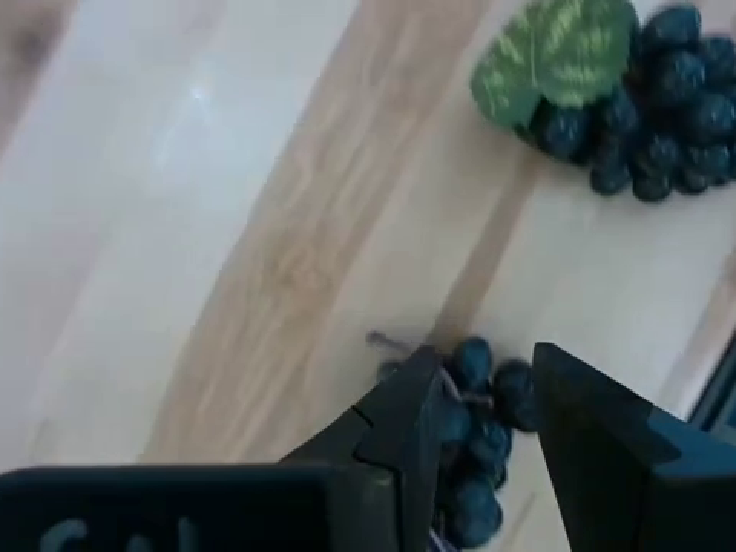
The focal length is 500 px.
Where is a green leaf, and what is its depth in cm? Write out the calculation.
Location: (555, 59)
Edge pixels: (471, 85), (632, 27)
Span in pixels = √((632 - 471)² + (85 - 27)²) = 171 px
Actual span ≈ 5.5 cm
Distance = focal length × actual span / span in pixels = 500 × 5.5 / 171 = 16.1 cm
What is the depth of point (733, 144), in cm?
19.0
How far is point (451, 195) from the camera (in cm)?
21.7
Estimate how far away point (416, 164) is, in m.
0.21
